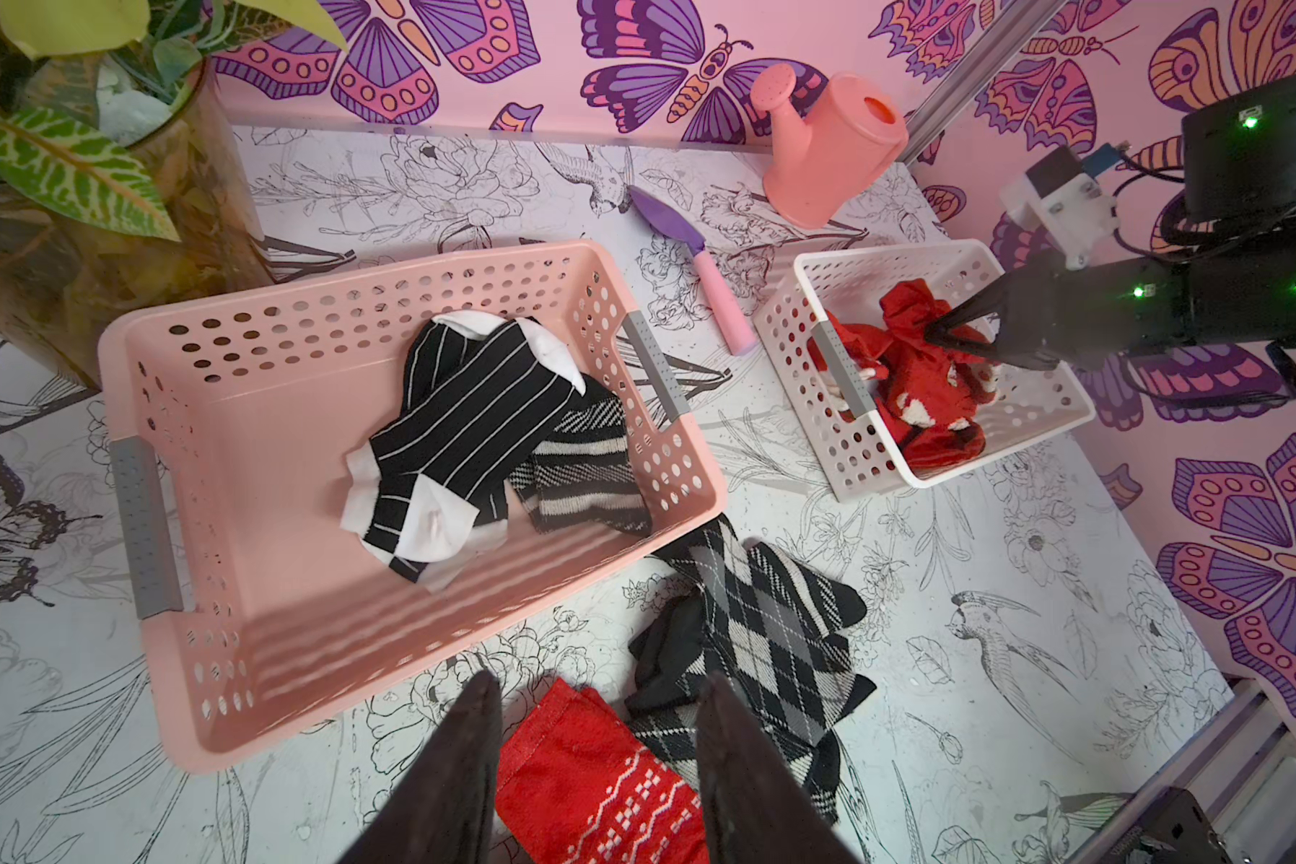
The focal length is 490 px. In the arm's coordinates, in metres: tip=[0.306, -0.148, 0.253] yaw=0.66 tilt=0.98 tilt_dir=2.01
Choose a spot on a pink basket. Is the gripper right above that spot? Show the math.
Pink basket: pixel (353, 299)
Spot straight below the gripper: (482, 695)
Offset right in the picture ≈ -0.109 m
Offset up in the picture ≈ 0.206 m
Picture right, in the arm's axes = (cos(yaw), sin(yaw)) = (cos(0.66), sin(0.66)) = (0.790, 0.613)
Picture up, in the arm's axes = (-sin(yaw), cos(yaw)) = (-0.613, 0.790)
Move = offset right * picture right + offset up * picture up = -0.109 * (0.790, 0.613) + 0.206 * (-0.613, 0.790) = (-0.212, 0.096) m
Target = tip + move = (0.306, -0.148) + (-0.212, 0.096) = (0.094, -0.052) m
Length of the move = sqrt((-0.212)^2 + 0.096^2) = 0.233 m
Lined up (within 0.02 m)? 0.233 >= 0.02, so no
